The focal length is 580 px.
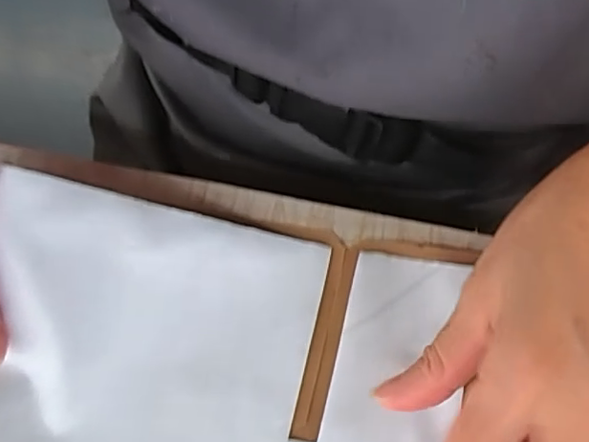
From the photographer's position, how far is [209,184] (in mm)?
308

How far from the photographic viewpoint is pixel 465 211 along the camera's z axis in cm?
31.4

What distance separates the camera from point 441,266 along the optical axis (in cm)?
26.3

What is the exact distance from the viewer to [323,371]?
260 millimetres

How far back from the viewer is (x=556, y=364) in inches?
6.19

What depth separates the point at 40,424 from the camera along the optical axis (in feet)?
0.858

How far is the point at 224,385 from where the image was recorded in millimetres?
261

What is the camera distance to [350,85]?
0.786 feet

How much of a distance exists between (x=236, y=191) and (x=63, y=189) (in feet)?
0.246

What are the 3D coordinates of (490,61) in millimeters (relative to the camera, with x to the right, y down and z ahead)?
(74, -58, 216)

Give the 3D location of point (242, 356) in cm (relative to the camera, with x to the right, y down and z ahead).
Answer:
(-2.2, 6.1, 26.4)

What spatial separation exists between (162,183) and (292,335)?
0.100 m

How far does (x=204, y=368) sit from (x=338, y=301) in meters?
0.067

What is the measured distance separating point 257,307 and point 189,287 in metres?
0.031

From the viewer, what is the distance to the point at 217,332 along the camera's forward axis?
269mm

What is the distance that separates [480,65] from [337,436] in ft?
0.531

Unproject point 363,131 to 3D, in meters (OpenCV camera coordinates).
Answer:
(0.037, -0.044, 0.303)
